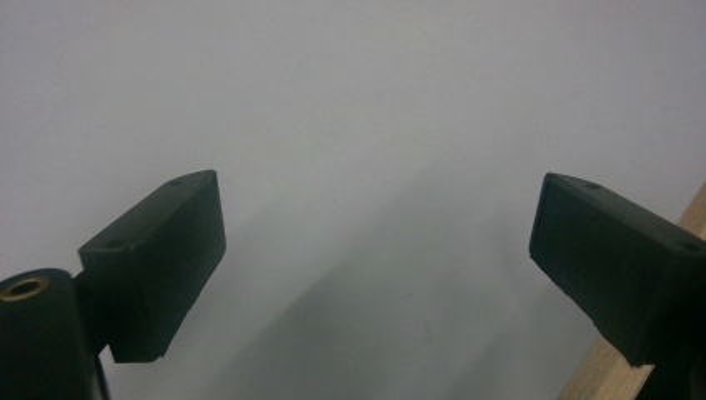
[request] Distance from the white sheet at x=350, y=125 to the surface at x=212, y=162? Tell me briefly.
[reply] About 6.3 cm apart.
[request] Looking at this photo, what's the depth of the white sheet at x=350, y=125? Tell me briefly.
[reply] 16.2 cm or so.
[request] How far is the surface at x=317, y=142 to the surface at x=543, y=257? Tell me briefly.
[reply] approx 10.1 cm
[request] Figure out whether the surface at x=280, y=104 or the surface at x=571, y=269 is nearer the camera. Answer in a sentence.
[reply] It's the surface at x=571, y=269.
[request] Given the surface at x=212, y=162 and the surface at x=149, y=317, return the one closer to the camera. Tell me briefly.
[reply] the surface at x=149, y=317
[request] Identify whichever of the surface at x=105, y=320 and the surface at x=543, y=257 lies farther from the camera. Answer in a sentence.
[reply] The surface at x=543, y=257 is further away.
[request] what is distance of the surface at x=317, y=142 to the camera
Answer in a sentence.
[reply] The surface at x=317, y=142 sits about 15.9 cm away.
